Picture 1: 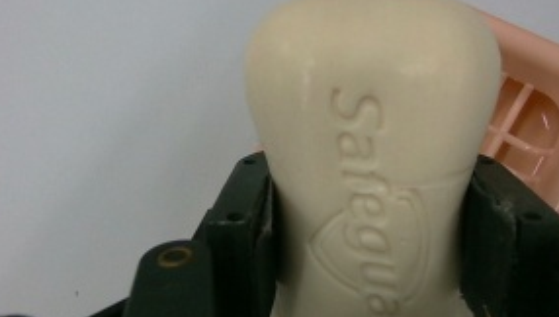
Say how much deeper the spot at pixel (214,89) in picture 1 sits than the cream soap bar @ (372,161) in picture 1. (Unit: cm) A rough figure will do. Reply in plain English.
Around 11cm, I think.

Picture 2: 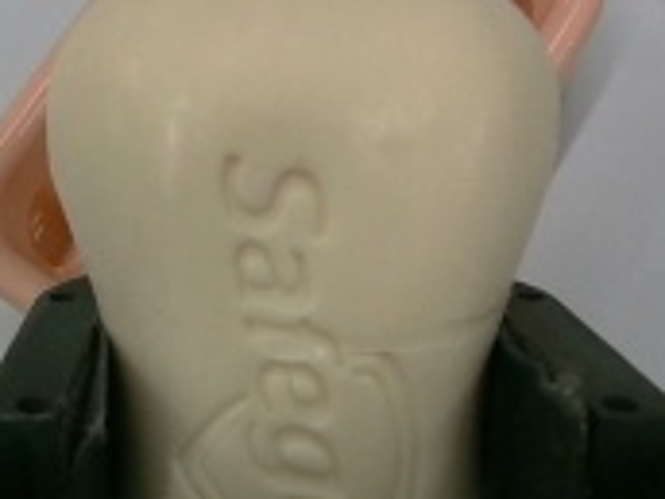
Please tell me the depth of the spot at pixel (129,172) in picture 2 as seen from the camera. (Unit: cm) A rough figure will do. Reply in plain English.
7cm.

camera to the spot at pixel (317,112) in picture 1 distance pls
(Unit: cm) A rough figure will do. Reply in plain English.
7cm.

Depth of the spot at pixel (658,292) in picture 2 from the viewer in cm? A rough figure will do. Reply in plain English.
Somewhere near 19cm.

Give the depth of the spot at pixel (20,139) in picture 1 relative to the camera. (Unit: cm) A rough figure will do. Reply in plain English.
20cm from the camera.

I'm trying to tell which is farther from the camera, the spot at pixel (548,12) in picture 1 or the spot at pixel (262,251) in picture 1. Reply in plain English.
That's the spot at pixel (548,12) in picture 1.

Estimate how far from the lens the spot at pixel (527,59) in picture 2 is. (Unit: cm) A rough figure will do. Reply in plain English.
8cm or so.

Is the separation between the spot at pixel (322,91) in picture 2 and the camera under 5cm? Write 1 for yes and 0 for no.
0

